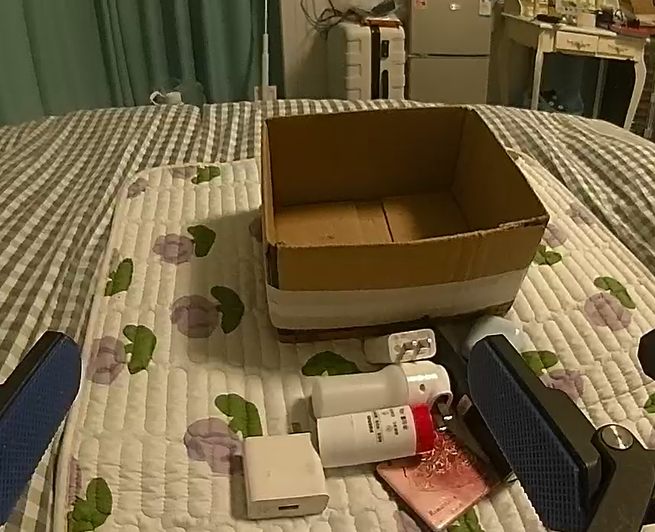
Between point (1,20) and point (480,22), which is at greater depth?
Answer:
Point (480,22).
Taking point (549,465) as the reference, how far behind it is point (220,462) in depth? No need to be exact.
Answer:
21cm.
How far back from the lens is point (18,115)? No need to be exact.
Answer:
122cm.
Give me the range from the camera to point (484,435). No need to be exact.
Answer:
31cm.
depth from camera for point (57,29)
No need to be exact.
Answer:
144cm.
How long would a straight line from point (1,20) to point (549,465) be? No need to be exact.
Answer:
162cm.
